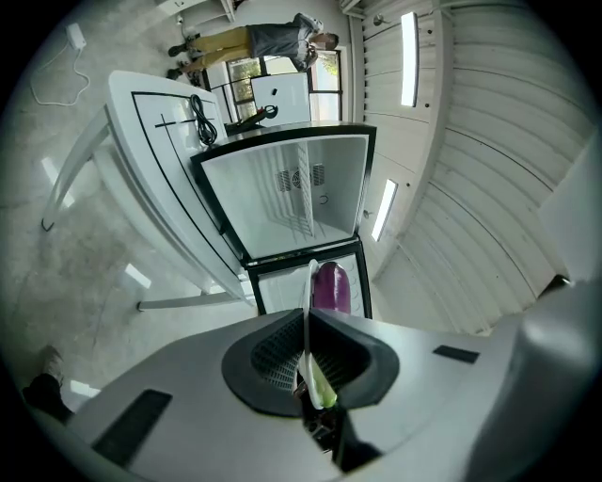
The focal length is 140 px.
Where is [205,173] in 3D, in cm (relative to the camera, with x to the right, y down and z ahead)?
(-21.1, -14.6, 26.0)

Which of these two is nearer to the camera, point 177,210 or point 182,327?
point 177,210

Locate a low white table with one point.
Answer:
(141, 103)

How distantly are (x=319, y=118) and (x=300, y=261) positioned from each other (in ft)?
9.598

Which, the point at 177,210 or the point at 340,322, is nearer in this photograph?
the point at 340,322

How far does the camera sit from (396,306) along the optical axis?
2432 millimetres

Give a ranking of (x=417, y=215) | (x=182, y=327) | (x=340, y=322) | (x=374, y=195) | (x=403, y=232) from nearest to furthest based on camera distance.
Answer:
(x=340, y=322) < (x=182, y=327) < (x=417, y=215) < (x=403, y=232) < (x=374, y=195)

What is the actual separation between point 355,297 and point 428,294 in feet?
6.808

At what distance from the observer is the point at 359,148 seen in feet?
1.011

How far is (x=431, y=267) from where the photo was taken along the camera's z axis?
1.540m

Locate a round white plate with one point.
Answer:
(308, 296)

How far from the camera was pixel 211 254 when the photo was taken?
1.033 ft

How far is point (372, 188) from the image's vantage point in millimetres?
2550

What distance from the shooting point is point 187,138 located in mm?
239

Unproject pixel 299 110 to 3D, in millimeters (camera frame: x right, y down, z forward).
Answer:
(-36, -2074, 1807)

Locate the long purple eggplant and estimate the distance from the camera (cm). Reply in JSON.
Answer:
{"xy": [332, 288], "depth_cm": 13.8}

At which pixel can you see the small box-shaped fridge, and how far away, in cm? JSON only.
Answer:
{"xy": [281, 198], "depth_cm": 56.1}

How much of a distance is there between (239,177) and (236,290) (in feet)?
1.249

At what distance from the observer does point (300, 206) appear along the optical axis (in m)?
0.608

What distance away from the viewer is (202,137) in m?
0.290

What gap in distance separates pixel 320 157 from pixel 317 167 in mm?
37
